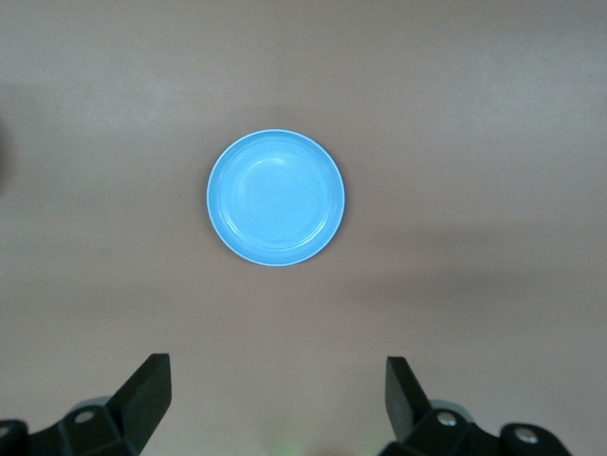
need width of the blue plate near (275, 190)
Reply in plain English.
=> 199 mm wide.
